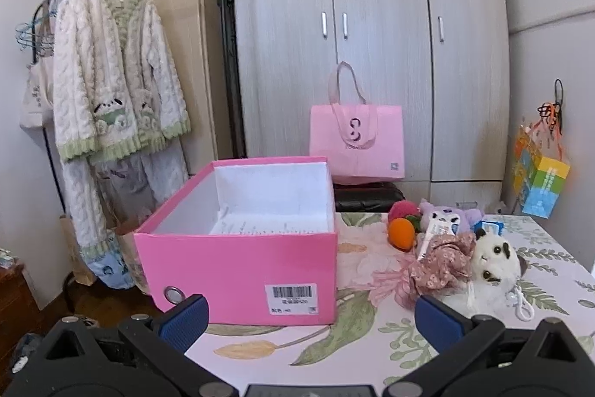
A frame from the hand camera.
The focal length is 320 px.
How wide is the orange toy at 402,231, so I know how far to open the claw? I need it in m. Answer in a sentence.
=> Width-wise, the orange toy at 402,231 comes in at 0.041 m.
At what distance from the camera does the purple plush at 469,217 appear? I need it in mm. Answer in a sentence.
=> From where the picture was taken, the purple plush at 469,217 is about 430 mm away.
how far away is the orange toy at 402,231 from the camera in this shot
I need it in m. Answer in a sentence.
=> The depth of the orange toy at 402,231 is 0.454 m.
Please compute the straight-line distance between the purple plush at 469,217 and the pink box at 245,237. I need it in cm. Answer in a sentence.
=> Measured point to point, the purple plush at 469,217 and the pink box at 245,237 are 32.7 cm apart.
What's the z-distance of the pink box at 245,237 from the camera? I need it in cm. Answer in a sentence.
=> Measured from the camera, the pink box at 245,237 is 28.0 cm away.
